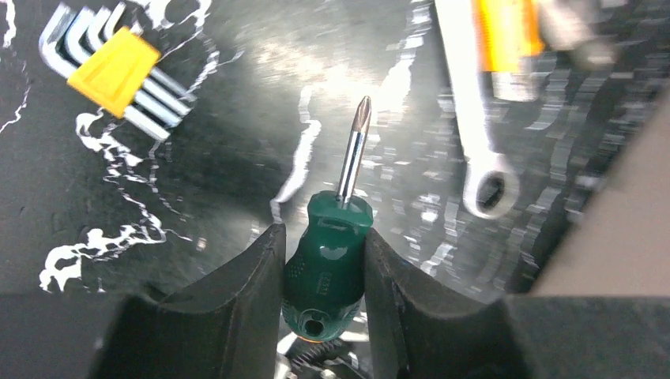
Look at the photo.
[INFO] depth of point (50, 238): 16.5 centimetres
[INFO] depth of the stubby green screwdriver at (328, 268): 12.7 centimetres
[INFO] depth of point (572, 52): 20.6 centimetres
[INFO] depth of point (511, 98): 19.8 centimetres
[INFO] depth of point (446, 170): 21.4 centimetres
